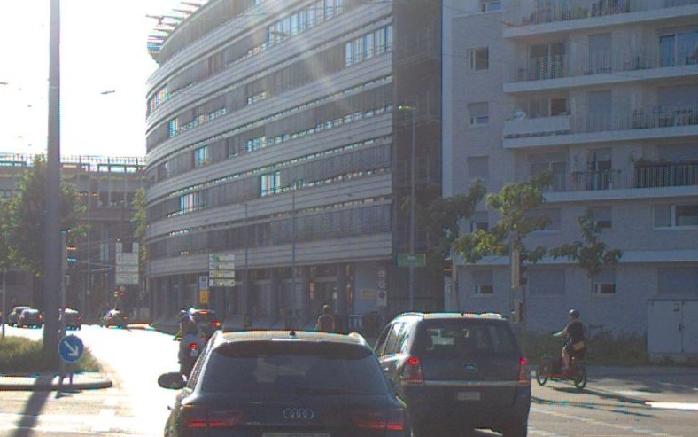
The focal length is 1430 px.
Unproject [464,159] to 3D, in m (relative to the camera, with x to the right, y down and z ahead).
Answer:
(6.18, -3.01, 76.93)

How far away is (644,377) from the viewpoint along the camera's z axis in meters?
37.5

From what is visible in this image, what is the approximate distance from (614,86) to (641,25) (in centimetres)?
314

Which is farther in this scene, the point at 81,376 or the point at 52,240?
the point at 52,240

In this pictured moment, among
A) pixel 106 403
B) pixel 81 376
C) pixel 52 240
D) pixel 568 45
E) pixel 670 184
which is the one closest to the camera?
pixel 106 403

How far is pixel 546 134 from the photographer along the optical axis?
73.4 m

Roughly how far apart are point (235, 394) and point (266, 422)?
1.03ft

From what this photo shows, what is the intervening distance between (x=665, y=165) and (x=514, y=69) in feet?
33.5

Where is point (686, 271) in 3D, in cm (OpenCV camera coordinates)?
(1655, 248, 6990)

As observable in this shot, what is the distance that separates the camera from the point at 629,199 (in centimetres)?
7060

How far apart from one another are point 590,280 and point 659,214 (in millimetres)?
4996

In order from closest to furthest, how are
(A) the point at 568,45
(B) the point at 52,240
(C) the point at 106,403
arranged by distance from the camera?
(C) the point at 106,403 < (B) the point at 52,240 < (A) the point at 568,45

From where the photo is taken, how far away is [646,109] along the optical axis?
234ft

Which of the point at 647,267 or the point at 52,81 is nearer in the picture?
the point at 52,81

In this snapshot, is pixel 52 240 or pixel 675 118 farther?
pixel 675 118

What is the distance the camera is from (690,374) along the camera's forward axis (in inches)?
1543

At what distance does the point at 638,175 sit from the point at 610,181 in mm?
1676

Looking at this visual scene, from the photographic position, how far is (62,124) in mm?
41638

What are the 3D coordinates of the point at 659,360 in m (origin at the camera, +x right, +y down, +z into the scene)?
(9.17, 3.98, 42.10)

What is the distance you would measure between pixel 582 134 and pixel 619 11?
6.15m

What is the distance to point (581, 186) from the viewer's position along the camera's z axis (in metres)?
72.6

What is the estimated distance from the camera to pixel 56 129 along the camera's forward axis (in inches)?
1621

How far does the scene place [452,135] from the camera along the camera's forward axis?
7741 centimetres
